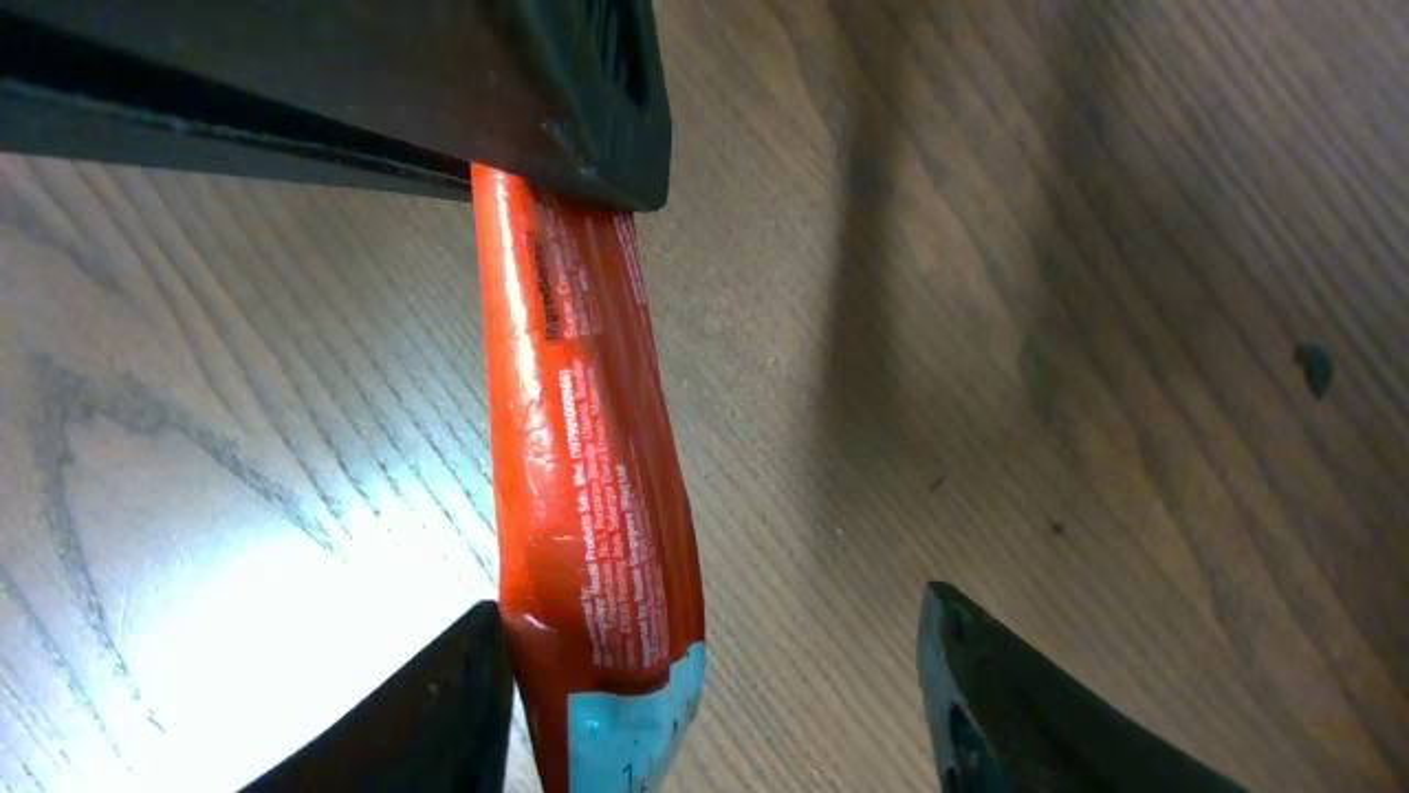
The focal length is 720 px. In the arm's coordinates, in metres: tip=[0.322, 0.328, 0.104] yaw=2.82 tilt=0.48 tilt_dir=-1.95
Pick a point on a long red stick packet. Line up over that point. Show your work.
Long red stick packet: at (599, 558)
Going straight down, the gripper lands at: (696, 655)
Offset right in the picture ~ -0.010 m
Offset up in the picture ~ 0.015 m
Picture right, in the arm's axes = (cos(yaw), sin(yaw)) = (cos(2.82), sin(2.82)) = (-0.949, 0.316)
Picture up, in the arm's axes = (-sin(yaw), cos(yaw)) = (-0.316, -0.949)
Move = offset right * picture right + offset up * picture up = -0.010 * (-0.949, 0.316) + 0.015 * (-0.316, -0.949) = (0.005, -0.017) m
New position = tip + move = (0.322, 0.328) + (0.005, -0.017) = (0.327, 0.311) m
Length of the move = sqrt(0.005**2 + (-0.017)**2) = 0.018 m
Already lined up (within 0.02 m)? 0.018 < 0.02, so yes
